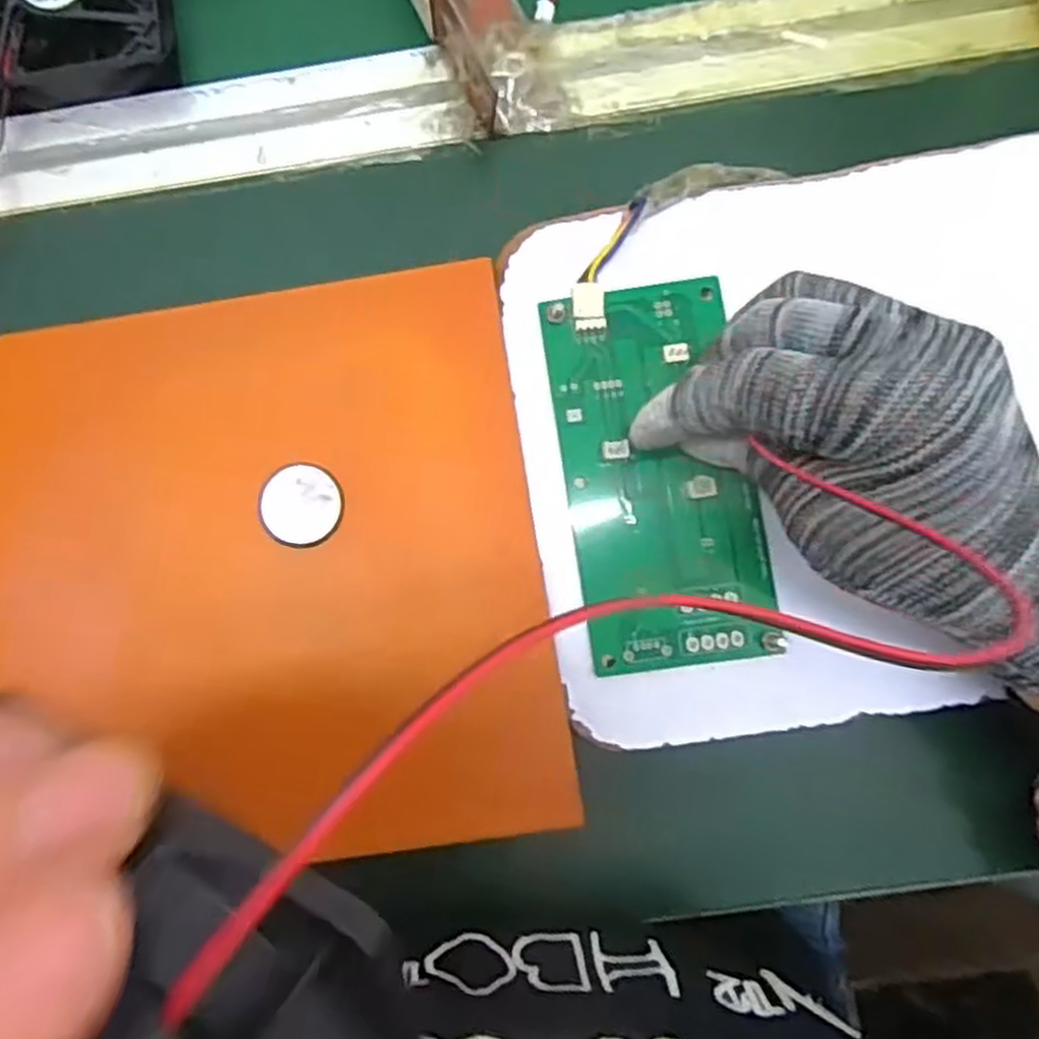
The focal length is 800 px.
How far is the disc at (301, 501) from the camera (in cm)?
28.3
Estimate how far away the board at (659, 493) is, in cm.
28.2
